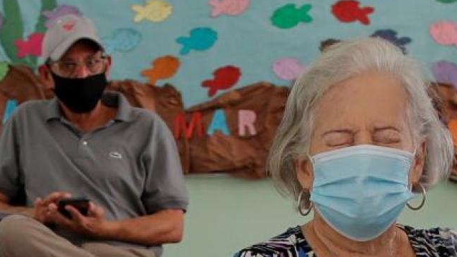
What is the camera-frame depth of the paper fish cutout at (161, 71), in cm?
391.0
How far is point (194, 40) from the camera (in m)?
3.900
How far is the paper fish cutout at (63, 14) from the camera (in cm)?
393.4
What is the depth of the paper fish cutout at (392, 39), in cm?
385.4
